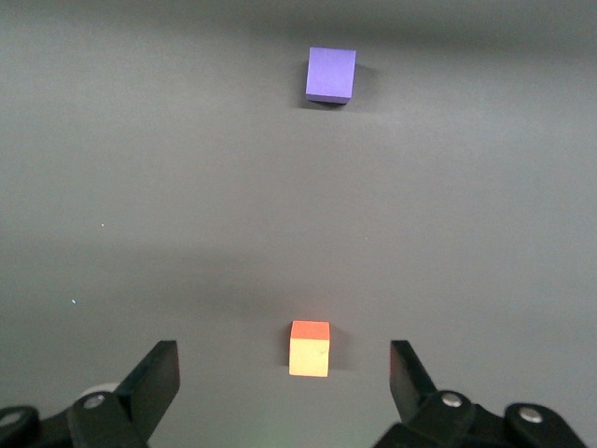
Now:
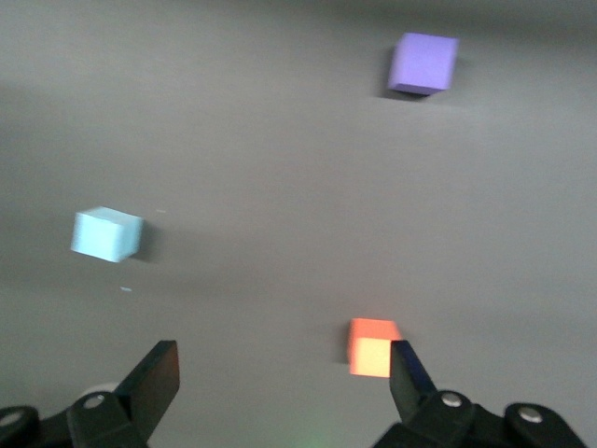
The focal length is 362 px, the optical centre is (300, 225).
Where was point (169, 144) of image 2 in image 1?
[105, 161]
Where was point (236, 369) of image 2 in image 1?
[184, 375]
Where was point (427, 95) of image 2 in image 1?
[343, 104]
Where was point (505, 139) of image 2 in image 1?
[420, 141]
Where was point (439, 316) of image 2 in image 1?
[375, 315]
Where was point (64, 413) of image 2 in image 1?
on the gripper
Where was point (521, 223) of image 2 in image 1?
[445, 221]
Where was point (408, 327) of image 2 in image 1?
[345, 327]
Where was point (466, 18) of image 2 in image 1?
[373, 30]
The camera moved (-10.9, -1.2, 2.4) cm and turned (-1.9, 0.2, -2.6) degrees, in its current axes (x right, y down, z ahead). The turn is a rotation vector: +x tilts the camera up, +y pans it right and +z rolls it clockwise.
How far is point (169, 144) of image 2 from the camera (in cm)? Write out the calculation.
In image 1: (105, 161)
Lens distortion: small
Without the rotation = (105, 161) rotated by (1.9, -0.2, 2.6) degrees = (105, 139)
Parallax in x = 105 - 169 = -64 px
Pixels from centre = 105 - 300 = -195 px
Depth = (focal length · move right - pixels from centre · move ahead) / parallax = (362 · (-10.9) - (-195) · 2.4) / (-64) = (-3945.8 - (-468)) / (-64) = -3477.8 / (-64) = 54.3 cm
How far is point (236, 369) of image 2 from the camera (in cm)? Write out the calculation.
In image 1: (184, 375)
Lens distortion: small
Without the rotation = (184, 375) rotated by (1.9, -0.2, 2.6) degrees = (178, 356)
Parallax in x = 178 - 236 = -58 px
Pixels from centre = 178 - 300 = -122 px
Depth = (focal length · move right - pixels from centre · move ahead) / parallax = (362 · (-10.9) - (-122) · 2.4) / (-58) = (-3945.8 - (-292.8)) / (-58) = -3653 / (-58) = 63.0 cm
